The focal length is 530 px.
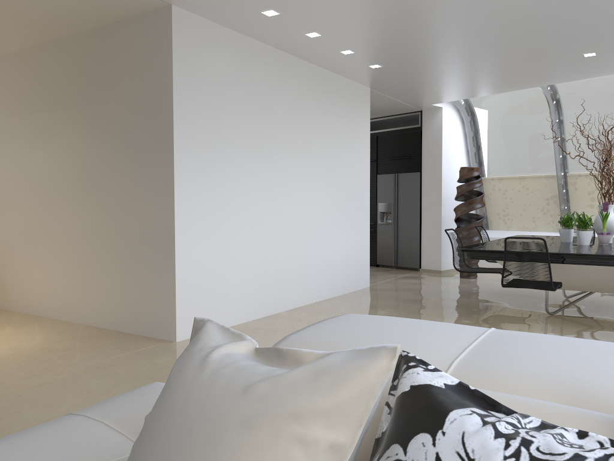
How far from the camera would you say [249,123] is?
543cm

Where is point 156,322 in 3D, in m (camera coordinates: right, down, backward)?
(-1.35, 0.82, -4.78)

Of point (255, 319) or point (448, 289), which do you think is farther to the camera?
point (448, 289)

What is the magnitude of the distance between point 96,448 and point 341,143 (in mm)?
5882

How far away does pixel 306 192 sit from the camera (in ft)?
20.9

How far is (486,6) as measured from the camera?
15.0 feet

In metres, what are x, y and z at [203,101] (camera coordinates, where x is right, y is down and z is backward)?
(-0.95, -1.18, -4.87)

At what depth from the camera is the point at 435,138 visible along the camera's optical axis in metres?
9.36

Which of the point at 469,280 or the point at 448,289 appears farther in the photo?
the point at 469,280

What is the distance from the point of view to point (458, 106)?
9422mm

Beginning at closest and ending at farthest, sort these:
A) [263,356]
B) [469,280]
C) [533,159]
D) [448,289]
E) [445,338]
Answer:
1. [263,356]
2. [445,338]
3. [448,289]
4. [469,280]
5. [533,159]

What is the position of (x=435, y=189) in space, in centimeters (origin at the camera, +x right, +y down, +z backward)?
(226, -71, -939)

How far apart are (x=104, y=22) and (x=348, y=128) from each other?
3.36 m

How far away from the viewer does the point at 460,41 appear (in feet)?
18.3

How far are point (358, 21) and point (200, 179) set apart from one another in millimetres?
2073

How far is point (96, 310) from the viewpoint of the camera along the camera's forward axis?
17.2 ft

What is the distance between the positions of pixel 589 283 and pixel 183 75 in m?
4.33

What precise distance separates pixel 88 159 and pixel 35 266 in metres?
1.48

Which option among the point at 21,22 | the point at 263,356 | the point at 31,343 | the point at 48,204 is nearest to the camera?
the point at 263,356

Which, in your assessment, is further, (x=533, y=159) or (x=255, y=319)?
(x=533, y=159)

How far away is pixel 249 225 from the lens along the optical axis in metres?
5.47

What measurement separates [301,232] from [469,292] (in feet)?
8.67

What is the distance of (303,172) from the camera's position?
630cm
